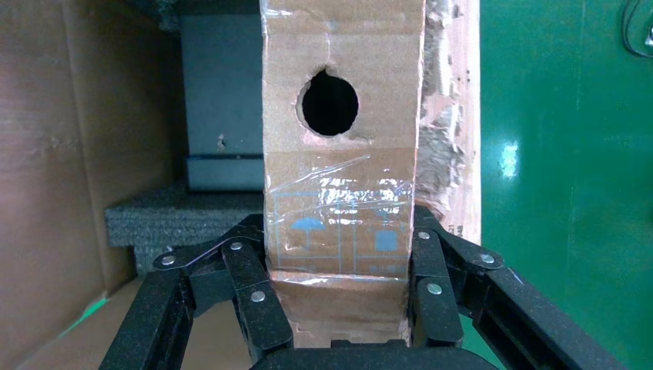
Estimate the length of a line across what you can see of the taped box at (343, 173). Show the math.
True size ≈ 4.5 cm
Edge pixels: (266, 173), (414, 173)
Size in pixels = 414 - 266 = 148 px
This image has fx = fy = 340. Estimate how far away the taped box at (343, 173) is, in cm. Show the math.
Distance = focal length · true size / size in pixels = 340 · 4.5 / 148 = 10.3 cm
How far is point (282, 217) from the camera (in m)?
0.108
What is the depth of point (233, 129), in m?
0.369
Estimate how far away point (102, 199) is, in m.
0.326
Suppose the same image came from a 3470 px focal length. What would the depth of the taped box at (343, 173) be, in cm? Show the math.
Distance = focal length · true size / size in pixels = 3470 · 4.5 / 148 = 105.5 cm
